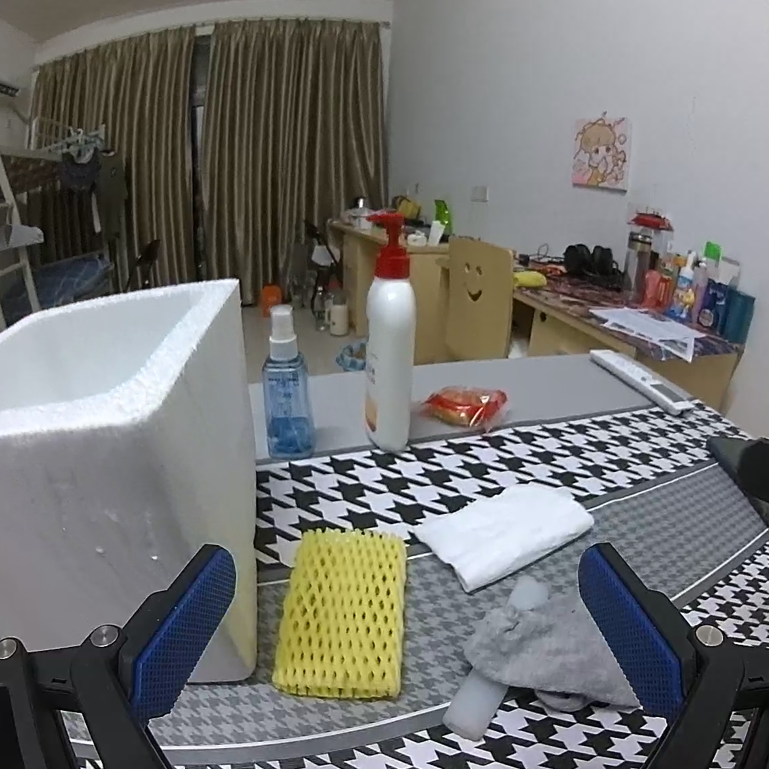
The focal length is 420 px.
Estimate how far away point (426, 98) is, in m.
2.363
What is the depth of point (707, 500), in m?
0.320
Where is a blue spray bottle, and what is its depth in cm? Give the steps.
Location: (288, 388)
Edge pixels: (262, 383), (308, 379)
Size in the image = √((308 - 262)² + (383 - 379)²) = 46 px
Actual size ≈ 3.8 cm
Depth = focal length × actual size / size in the image = 420 × 3.8 / 46 = 34.7 cm
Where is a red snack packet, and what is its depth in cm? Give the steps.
Location: (467, 406)
Edge pixels: (422, 404), (503, 410)
Size in the image = √((503 - 422)² + (410 - 404)²) = 81 px
Actual size ≈ 8.1 cm
Depth = focal length × actual size / size in the image = 420 × 8.1 / 81 = 42.0 cm
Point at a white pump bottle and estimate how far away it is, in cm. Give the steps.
Location: (391, 361)
Edge pixels: (367, 330), (415, 332)
Size in the image = √((415 - 367)² + (332 - 330)²) = 48 px
Actual size ≈ 3.8 cm
Depth = focal length × actual size / size in the image = 420 × 3.8 / 48 = 33.2 cm
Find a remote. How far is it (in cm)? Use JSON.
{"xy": [639, 381], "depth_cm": 50.8}
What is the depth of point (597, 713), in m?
0.166
